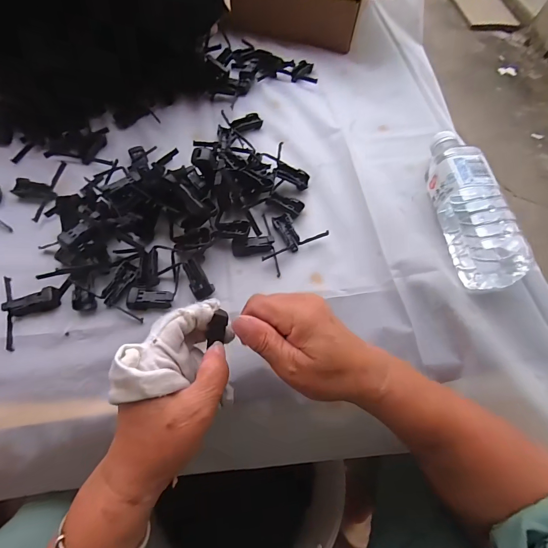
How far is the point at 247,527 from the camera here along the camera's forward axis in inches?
20.09

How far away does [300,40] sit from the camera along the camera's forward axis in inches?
23.04

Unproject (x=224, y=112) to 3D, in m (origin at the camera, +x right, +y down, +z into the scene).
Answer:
(-0.073, -0.238, 0.482)

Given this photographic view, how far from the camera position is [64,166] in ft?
1.33

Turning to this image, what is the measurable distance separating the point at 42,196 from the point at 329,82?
1.472ft

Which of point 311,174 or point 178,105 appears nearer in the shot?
point 311,174

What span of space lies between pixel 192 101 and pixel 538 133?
1496mm

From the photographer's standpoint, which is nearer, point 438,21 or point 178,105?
point 178,105

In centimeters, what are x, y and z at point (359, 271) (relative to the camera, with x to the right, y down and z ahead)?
(9.4, -0.3, 36.3)

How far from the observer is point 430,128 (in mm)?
486

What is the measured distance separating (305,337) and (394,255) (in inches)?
7.31

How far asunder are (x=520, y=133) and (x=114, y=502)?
1.69 metres

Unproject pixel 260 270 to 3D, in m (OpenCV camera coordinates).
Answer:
(-0.015, -0.004, 0.368)

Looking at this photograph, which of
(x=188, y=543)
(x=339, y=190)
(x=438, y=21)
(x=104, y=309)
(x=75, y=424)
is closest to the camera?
(x=75, y=424)

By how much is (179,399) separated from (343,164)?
35.1 centimetres

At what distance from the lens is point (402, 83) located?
54.1 cm

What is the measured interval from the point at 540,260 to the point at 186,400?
1368 millimetres

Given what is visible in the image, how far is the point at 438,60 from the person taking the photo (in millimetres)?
1572

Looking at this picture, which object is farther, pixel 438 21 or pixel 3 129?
pixel 438 21

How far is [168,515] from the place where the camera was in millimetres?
480

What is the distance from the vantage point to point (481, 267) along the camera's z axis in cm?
34.6

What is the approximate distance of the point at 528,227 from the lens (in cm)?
118.5

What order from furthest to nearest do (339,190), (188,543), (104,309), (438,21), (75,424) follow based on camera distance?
(438,21) → (188,543) → (339,190) → (104,309) → (75,424)
